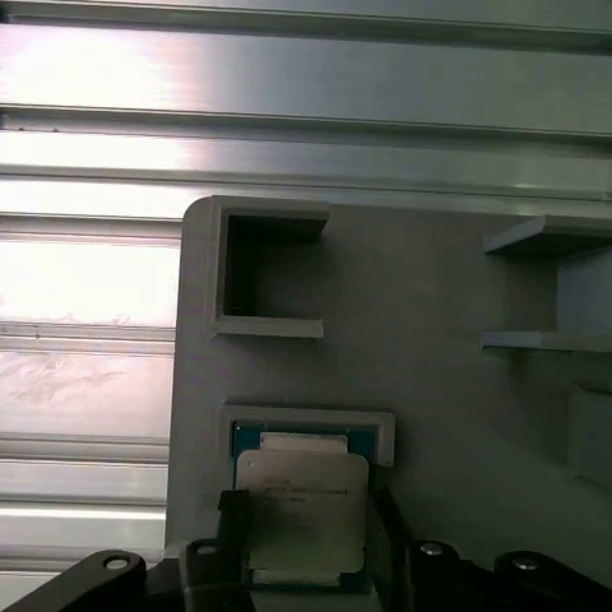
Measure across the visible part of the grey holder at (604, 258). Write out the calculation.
Real size: about 3.8 cm
Opposite edges: (567, 350), (570, 218)
Apparent size = sqrt((570 - 567)^2 + (350 - 218)^2) = 132 px
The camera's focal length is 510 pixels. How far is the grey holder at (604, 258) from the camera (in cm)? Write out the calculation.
Distance from the camera = focal length * real size / apparent size = 510 * 3.8 / 132 = 14.7 cm
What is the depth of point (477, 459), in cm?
17.8
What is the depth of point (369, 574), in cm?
16.2
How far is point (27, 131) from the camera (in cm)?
18.5
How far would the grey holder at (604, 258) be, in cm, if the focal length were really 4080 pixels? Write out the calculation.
Distance from the camera = focal length * real size / apparent size = 4080 * 3.8 / 132 = 117.5 cm
